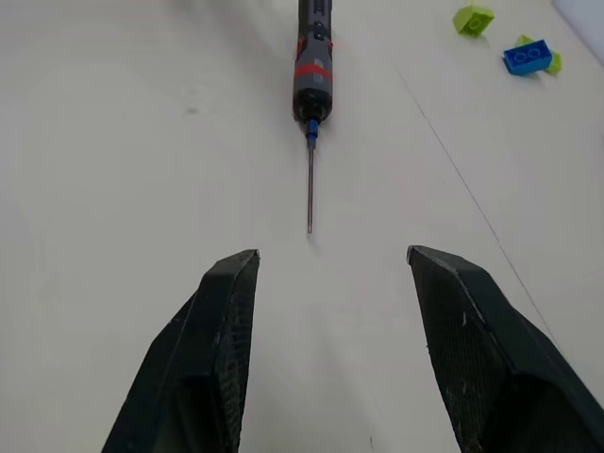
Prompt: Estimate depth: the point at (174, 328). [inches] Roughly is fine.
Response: Roughly 3 inches.

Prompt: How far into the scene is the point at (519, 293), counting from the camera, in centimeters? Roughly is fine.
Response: Roughly 30 centimeters from the viewpoint.

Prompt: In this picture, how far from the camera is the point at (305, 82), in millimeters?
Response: Approximately 290 millimeters.

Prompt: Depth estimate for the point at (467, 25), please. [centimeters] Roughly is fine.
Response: Close to 45 centimeters.

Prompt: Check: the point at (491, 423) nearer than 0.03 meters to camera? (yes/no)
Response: no

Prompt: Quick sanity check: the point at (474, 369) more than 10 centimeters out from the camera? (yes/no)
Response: no

